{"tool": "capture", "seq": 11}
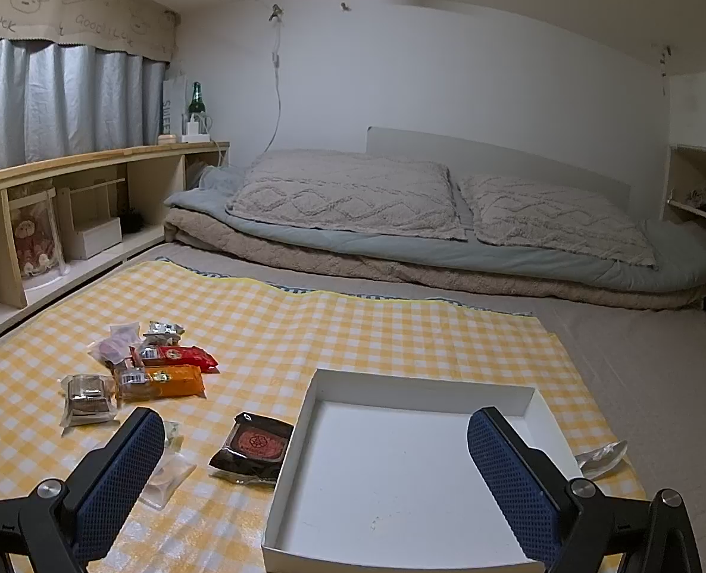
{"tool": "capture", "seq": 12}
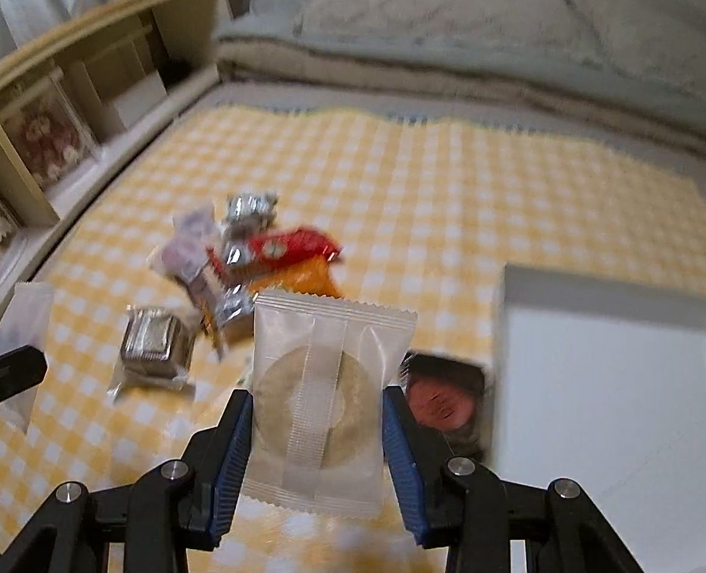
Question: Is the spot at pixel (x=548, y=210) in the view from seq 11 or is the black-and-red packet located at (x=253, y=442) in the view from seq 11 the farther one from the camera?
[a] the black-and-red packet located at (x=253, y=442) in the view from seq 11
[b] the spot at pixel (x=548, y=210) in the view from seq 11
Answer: b

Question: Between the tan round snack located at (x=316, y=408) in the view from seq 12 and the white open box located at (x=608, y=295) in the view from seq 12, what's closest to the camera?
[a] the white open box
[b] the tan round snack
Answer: b

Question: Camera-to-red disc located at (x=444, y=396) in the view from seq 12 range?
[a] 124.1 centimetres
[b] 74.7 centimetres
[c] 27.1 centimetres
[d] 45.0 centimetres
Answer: c

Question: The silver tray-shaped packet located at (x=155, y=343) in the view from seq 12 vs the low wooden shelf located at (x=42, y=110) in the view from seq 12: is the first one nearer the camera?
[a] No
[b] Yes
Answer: b

